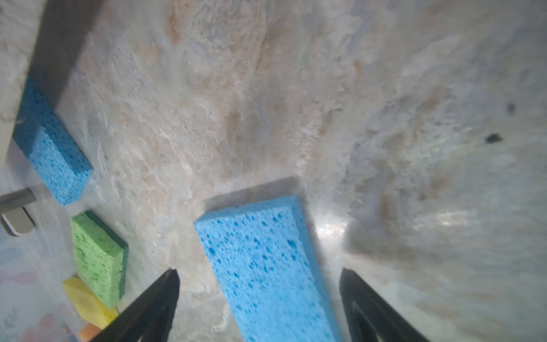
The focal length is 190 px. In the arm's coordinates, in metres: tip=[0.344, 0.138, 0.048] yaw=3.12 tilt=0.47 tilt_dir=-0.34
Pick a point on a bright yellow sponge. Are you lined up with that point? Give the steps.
Bright yellow sponge: pixel (92, 309)
Going straight down, the gripper lands at: (271, 253)
Error right in the picture ≈ -0.302 m
Error up in the picture ≈ -0.213 m
Picture right, in the arm's axes = (cos(yaw), sin(yaw)) = (cos(3.12), sin(3.12)) = (-1.000, 0.022)
Picture up, in the arm's axes = (-sin(yaw), cos(yaw)) = (-0.022, -1.000)
Move = error right × picture right + error up × picture up = -0.302 × (-1.000, 0.022) + (-0.213) × (-0.022, -1.000) = (0.307, 0.206) m
Target = tip + move = (0.344, 0.138) + (0.307, 0.206) = (0.651, 0.344) m
Distance to move = √(0.307² + 0.206²) = 0.370 m
Lined up (within 0.02 m)? 0.370 ≥ 0.02, so no
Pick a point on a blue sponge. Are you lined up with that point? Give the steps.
Blue sponge: pixel (255, 238)
Going straight down, the gripper lands at: (271, 253)
Error right in the picture ≈ -0.011 m
Error up in the picture ≈ 0.007 m
Picture right, in the arm's axes = (cos(yaw), sin(yaw)) = (cos(3.12), sin(3.12)) = (-1.000, 0.022)
Picture up, in the arm's axes = (-sin(yaw), cos(yaw)) = (-0.022, -1.000)
Move = error right × picture right + error up × picture up = -0.011 × (-1.000, 0.022) + 0.007 × (-0.022, -1.000) = (0.011, -0.007) m
Target = tip + move = (0.344, 0.138) + (0.011, -0.007) = (0.355, 0.131) m
Distance to move = √(0.011² + (-0.007)²) = 0.013 m
Lined up (within 0.02 m)? 0.013 < 0.02, so yes
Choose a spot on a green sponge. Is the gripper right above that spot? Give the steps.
Green sponge: pixel (99, 250)
Going straight down, the gripper lands at: (271, 253)
Error right in the picture ≈ -0.192 m
Error up in the picture ≈ -0.060 m
Picture right, in the arm's axes = (cos(yaw), sin(yaw)) = (cos(3.12), sin(3.12)) = (-1.000, 0.022)
Picture up, in the arm's axes = (-sin(yaw), cos(yaw)) = (-0.022, -1.000)
Move = error right × picture right + error up × picture up = -0.192 × (-1.000, 0.022) + (-0.060) × (-0.022, -1.000) = (0.193, 0.056) m
Target = tip + move = (0.344, 0.138) + (0.193, 0.056) = (0.537, 0.194) m
Distance to move = √(0.193² + 0.056²) = 0.201 m
Lined up (within 0.02 m)? 0.201 ≥ 0.02, so no
